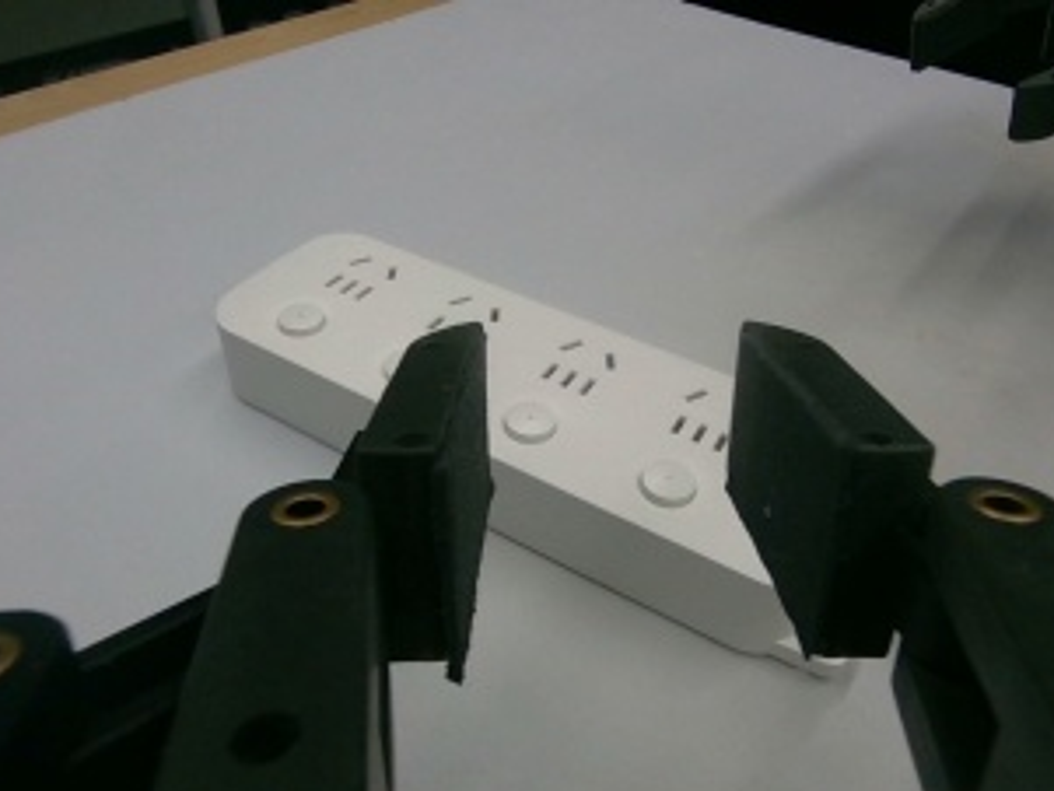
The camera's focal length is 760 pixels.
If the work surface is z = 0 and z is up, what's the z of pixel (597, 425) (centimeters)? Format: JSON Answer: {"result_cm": 3.0}
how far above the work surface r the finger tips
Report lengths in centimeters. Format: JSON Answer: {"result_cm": 10.9}
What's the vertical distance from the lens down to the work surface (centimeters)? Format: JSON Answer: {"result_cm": 18.1}
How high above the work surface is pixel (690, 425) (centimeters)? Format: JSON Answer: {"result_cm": 3.0}
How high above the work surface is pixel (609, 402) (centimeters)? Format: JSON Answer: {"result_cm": 3.0}
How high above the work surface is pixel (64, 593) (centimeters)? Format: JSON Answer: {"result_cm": 0.0}
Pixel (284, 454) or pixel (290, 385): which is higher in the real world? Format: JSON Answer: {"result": "pixel (290, 385)"}
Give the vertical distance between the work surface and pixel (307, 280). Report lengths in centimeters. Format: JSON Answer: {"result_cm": 3.0}
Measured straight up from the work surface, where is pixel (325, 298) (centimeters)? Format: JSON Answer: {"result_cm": 3.0}
